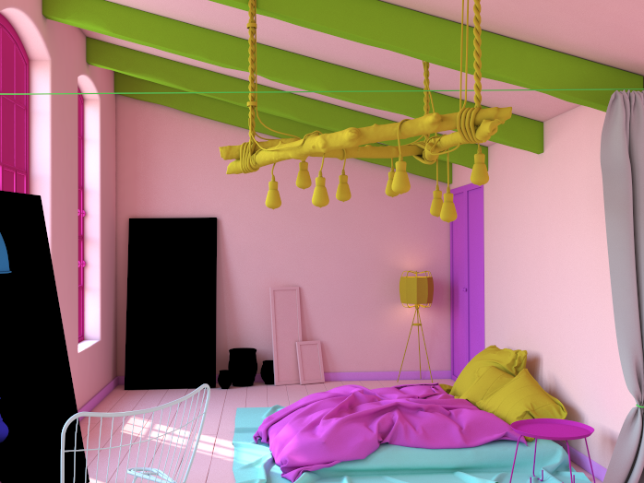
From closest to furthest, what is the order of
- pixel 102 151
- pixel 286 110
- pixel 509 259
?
pixel 509 259 < pixel 286 110 < pixel 102 151

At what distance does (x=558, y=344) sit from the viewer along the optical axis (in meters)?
7.14

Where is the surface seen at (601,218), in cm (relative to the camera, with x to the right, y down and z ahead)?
(213, -17, 624)

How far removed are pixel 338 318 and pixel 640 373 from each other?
606 cm

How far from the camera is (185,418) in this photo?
8.65m

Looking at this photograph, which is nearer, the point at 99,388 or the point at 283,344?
the point at 99,388

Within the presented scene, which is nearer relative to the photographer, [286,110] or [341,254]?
[286,110]

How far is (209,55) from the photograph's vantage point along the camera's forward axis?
286 inches

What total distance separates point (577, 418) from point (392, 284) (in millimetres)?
4597

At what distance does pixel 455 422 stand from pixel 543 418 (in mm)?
783

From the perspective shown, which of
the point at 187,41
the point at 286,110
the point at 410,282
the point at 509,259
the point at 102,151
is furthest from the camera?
the point at 410,282

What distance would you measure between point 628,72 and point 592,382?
2431mm

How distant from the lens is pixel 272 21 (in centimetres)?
651

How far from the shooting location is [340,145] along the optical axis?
4.54 m

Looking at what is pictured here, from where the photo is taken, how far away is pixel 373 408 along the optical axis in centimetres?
669

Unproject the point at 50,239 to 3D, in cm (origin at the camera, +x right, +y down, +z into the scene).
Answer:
(-248, -2, 747)

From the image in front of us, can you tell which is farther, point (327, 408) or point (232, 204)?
point (232, 204)

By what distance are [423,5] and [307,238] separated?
6016mm

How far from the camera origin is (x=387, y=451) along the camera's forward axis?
255 inches

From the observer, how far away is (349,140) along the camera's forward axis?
448 cm

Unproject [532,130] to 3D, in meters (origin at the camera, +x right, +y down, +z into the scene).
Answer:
(1.93, -1.02, 7.48)

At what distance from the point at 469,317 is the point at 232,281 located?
3.14 metres

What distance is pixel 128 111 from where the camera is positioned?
10850mm
